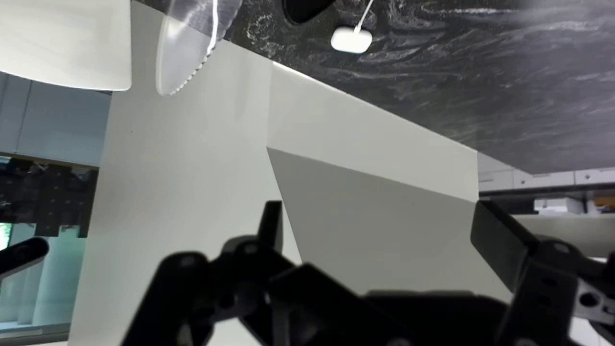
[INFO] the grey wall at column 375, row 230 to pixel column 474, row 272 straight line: 302 mm
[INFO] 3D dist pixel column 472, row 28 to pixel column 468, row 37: 24 mm
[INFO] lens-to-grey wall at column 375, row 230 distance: 666 mm
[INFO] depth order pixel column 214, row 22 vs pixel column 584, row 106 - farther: pixel column 584, row 106
